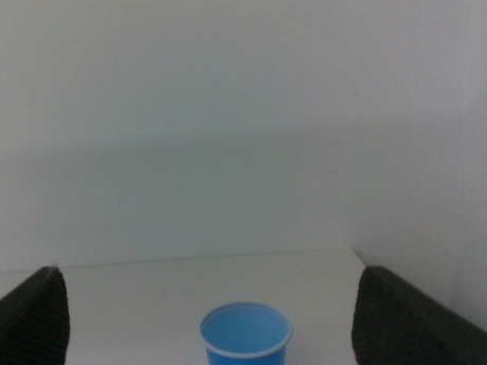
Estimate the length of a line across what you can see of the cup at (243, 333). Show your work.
Real size ≈ 7.2 cm
Endpoints: (200, 333), (291, 333)
Size in pixels = 291 − 200 = 91 px
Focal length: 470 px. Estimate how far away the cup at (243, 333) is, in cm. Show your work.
Depth = focal length × real size / size in pixels = 470 × 7.2 / 91 = 37.2 cm
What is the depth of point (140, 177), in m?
0.635
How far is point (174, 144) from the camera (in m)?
0.622
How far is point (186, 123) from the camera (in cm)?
61.4
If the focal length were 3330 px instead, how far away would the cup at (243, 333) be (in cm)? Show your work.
Depth = focal length × real size / size in pixels = 3330 × 7.2 / 91 = 263.5 cm
